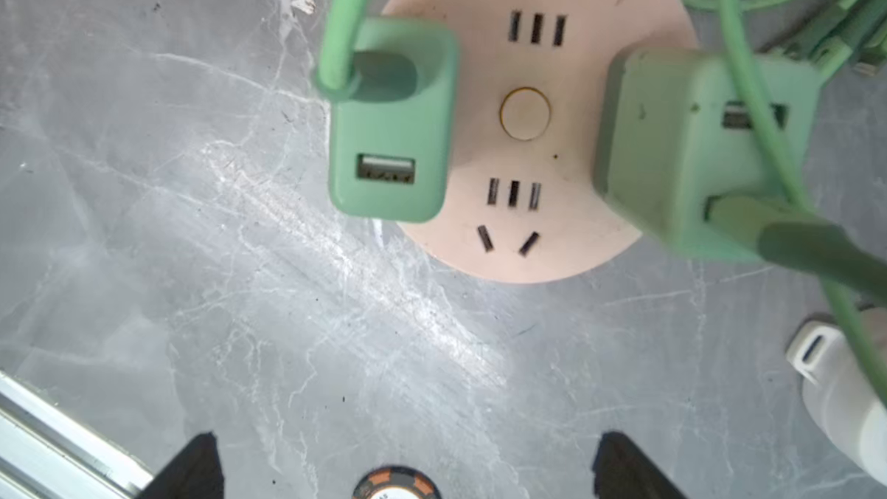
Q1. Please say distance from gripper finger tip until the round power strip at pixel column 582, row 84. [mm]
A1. 103 mm

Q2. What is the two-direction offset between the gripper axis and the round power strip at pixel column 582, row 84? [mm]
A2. 49 mm right and 46 mm up

